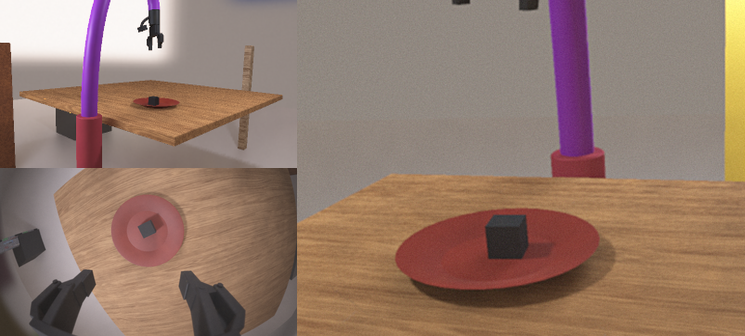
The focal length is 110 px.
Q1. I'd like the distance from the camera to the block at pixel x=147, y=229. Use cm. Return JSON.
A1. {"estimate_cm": 30.1}

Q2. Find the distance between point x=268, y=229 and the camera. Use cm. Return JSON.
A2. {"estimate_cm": 27.4}

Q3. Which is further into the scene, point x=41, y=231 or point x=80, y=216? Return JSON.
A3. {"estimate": "point x=41, y=231"}

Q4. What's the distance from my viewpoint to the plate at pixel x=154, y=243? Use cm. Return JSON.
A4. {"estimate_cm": 35.0}

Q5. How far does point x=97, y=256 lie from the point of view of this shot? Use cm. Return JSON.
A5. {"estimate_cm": 39.4}

